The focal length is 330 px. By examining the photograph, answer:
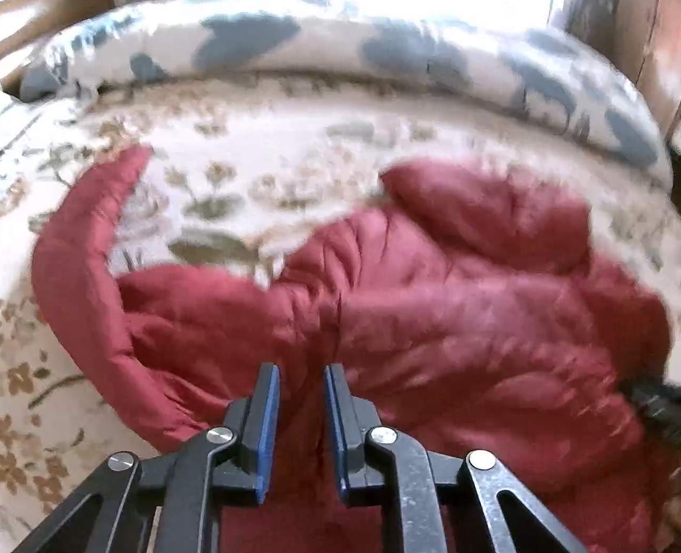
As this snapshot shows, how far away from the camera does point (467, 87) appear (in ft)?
1.854

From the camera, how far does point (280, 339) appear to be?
6.69 inches

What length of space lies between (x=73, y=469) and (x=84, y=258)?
0.160 meters

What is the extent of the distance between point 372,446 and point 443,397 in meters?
0.104

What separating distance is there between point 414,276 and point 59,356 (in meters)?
0.301

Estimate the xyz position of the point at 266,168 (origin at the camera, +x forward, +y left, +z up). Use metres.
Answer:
(0.370, 0.086, 0.130)

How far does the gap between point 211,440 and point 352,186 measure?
13.11 inches

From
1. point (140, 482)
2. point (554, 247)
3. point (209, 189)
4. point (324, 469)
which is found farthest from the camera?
point (209, 189)

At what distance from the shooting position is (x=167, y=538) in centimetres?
3.8

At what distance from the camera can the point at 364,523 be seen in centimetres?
13.8

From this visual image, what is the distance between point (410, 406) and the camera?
0.161m

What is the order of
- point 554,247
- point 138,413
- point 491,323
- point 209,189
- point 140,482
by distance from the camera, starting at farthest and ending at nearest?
point 209,189, point 554,247, point 491,323, point 138,413, point 140,482

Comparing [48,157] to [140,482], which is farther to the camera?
[48,157]

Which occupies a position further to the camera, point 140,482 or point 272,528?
point 272,528

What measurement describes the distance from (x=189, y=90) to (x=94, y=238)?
511mm

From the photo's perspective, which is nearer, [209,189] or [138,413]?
[138,413]

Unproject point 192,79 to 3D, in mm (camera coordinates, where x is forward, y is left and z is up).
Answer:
(552, 298, 426)

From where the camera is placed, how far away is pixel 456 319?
0.176 m

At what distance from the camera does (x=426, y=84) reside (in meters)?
0.569

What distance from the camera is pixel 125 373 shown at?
0.420 feet

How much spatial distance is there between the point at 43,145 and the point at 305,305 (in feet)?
2.083

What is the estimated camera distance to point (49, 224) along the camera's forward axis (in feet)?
0.728

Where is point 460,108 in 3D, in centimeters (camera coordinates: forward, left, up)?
(57.5, -25.3, 34.0)
